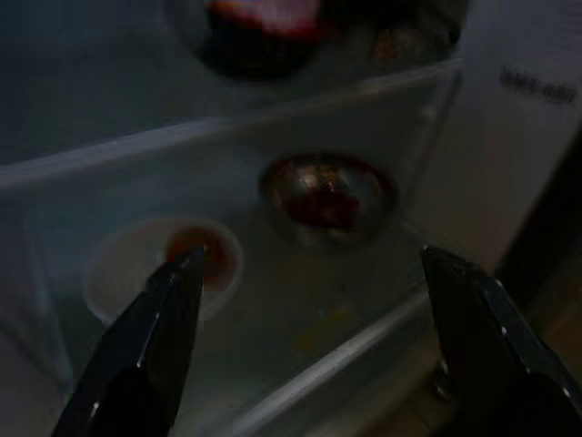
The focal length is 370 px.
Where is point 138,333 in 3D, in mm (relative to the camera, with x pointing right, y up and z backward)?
(-29, -22, -70)

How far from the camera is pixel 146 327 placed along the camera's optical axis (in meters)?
0.071

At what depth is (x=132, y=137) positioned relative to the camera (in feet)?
0.726

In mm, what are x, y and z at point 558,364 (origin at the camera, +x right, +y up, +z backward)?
(47, -26, -64)

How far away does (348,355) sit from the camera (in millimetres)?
338

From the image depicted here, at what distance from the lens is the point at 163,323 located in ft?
0.245

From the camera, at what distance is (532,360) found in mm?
66

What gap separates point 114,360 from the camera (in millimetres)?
65

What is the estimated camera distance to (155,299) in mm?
78

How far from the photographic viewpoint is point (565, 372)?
0.207 feet

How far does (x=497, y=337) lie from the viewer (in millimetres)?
71
